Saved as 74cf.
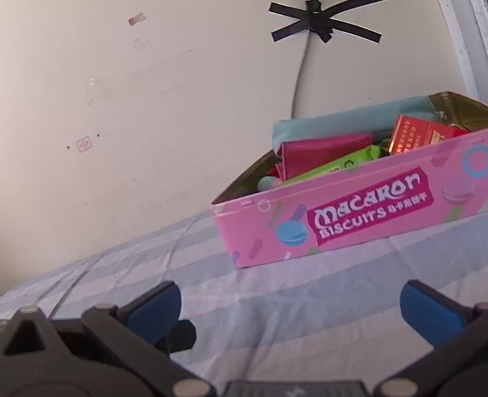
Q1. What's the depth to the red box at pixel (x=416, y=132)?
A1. Around 302 millimetres

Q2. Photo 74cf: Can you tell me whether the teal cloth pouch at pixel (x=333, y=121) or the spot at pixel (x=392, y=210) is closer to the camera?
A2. The spot at pixel (x=392, y=210)

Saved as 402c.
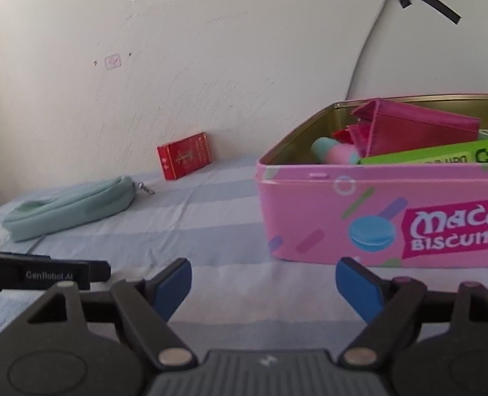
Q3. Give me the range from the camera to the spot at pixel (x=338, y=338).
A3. Around 143 millimetres

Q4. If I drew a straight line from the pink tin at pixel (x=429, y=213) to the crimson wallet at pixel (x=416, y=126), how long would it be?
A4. Around 71 millimetres

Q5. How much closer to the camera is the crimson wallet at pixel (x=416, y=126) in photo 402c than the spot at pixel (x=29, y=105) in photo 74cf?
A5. 426 millimetres

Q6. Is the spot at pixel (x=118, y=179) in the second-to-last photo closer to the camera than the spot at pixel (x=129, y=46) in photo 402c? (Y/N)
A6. N

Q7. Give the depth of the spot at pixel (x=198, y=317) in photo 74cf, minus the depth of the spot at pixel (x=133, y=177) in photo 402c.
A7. -246 millimetres

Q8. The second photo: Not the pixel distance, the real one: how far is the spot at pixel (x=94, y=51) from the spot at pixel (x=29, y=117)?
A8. Around 231 millimetres

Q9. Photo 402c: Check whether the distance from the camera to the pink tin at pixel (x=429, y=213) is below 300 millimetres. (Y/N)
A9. Y

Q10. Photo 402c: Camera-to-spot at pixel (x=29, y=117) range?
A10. Around 550 millimetres

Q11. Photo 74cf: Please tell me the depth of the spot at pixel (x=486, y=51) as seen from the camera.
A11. Around 484 millimetres

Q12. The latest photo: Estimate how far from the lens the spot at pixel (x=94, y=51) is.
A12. Around 472 millimetres

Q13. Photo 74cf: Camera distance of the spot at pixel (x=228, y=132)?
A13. Around 613 millimetres

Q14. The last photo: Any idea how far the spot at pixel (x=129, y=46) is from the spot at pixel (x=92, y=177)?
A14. Around 270 millimetres

